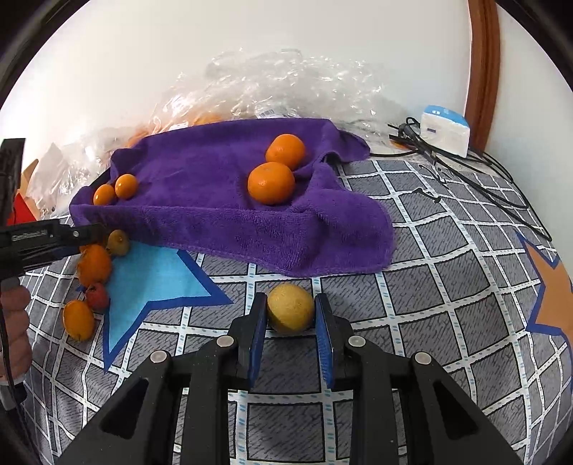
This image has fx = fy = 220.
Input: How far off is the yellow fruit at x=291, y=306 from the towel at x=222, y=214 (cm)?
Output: About 7.2 cm.
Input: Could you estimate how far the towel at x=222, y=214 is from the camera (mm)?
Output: About 134 mm.
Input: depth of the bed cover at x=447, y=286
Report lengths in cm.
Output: About 12.3 cm.
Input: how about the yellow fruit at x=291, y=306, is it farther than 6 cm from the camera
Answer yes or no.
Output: Yes.
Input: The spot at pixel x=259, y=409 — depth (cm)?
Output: About 8.7 cm.
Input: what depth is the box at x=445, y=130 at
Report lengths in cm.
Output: About 25.7 cm.
